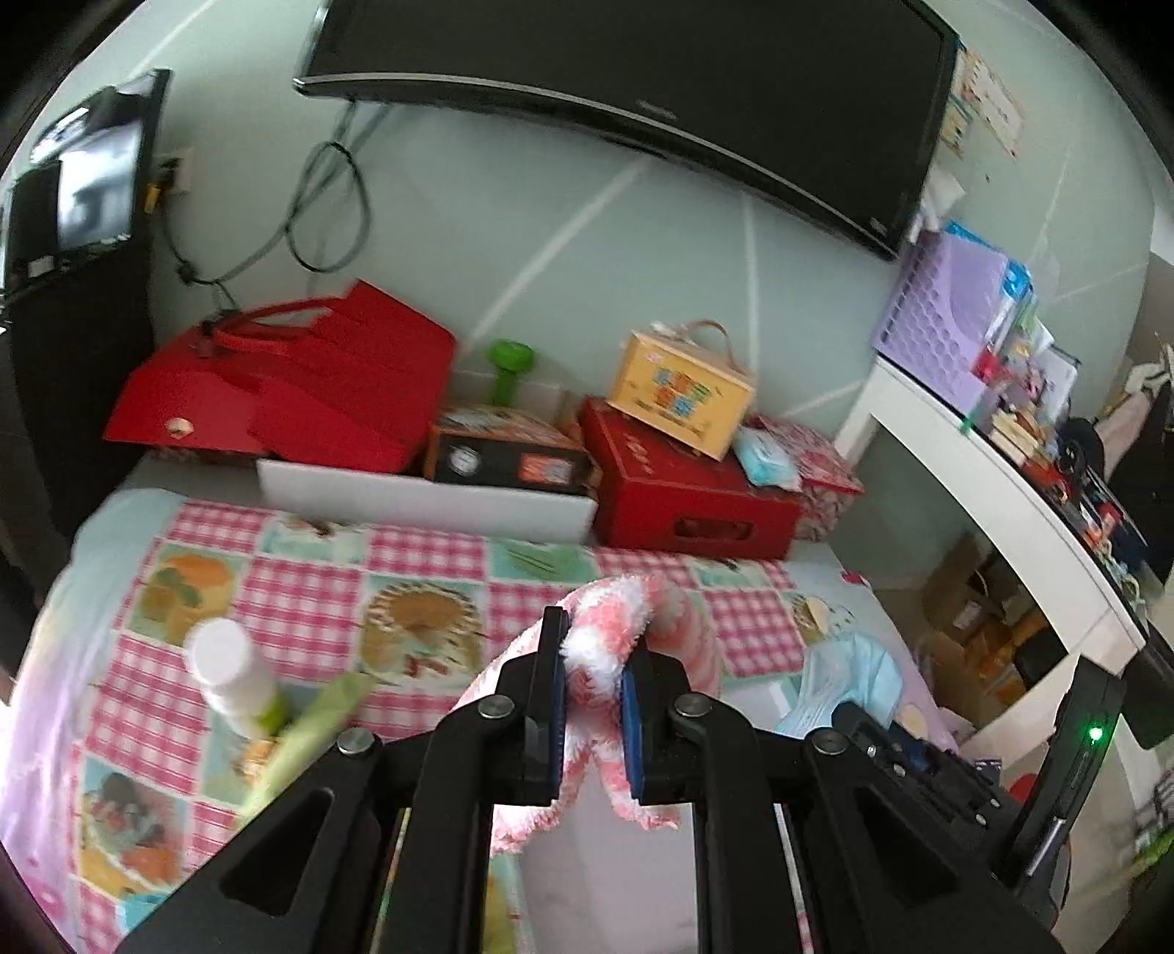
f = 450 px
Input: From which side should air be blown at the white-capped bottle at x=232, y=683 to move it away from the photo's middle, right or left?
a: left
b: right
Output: b
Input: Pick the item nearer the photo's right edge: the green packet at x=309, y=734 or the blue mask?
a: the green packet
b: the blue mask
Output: b
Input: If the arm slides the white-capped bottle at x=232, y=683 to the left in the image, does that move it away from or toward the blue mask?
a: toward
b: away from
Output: b
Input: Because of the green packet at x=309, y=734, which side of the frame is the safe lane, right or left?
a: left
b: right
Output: b
